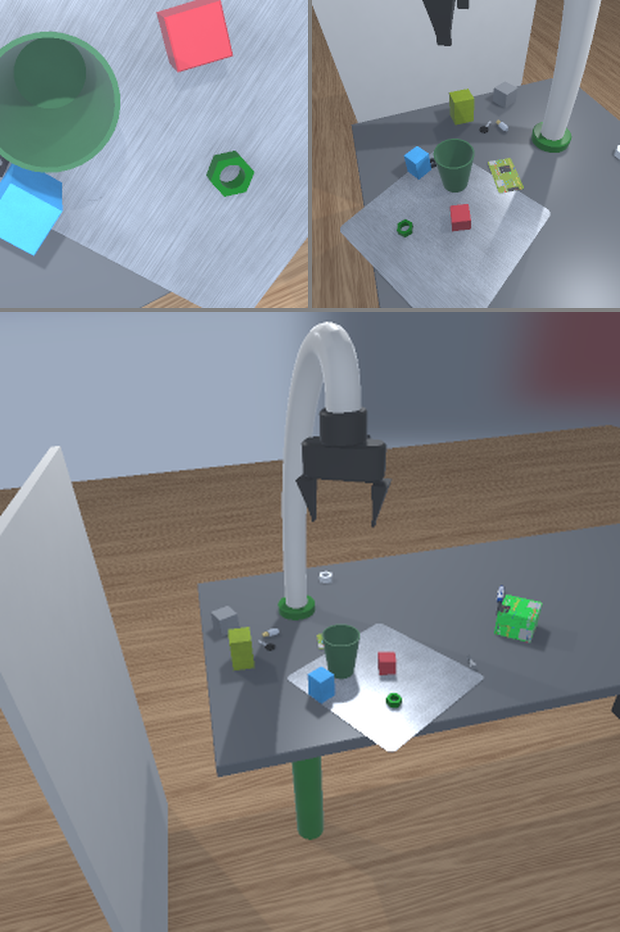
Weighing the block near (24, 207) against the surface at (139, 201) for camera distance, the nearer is the block near (24, 207).
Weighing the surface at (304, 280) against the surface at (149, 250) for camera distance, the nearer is the surface at (149, 250).
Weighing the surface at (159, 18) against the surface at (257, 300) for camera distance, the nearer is the surface at (159, 18).
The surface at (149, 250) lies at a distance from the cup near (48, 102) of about 13.0 centimeters.
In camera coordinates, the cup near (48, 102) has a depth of 42.3 centimeters.
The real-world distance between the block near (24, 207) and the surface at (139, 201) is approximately 9.4 centimeters.
